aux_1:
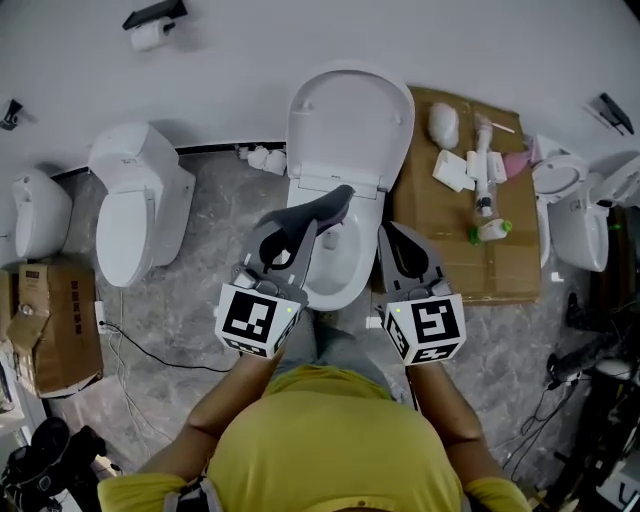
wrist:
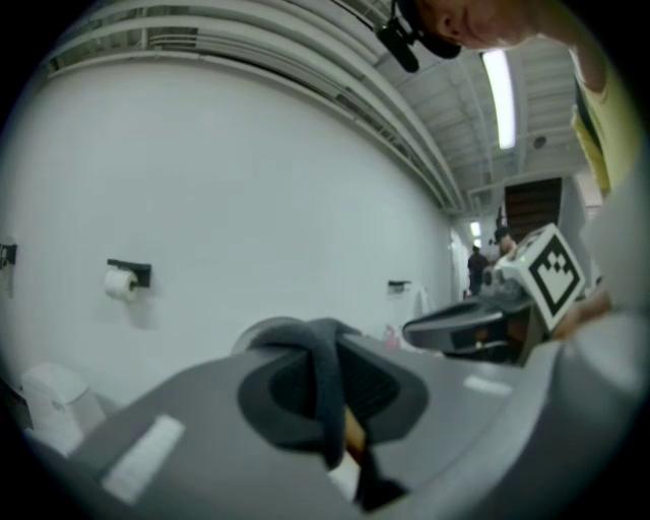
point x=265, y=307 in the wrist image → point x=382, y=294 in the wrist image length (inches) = 36.8
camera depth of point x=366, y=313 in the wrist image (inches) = 43.3
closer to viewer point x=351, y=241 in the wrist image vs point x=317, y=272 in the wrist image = point x=317, y=272 in the wrist image
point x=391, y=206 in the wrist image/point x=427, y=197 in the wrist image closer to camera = point x=391, y=206 in the wrist image
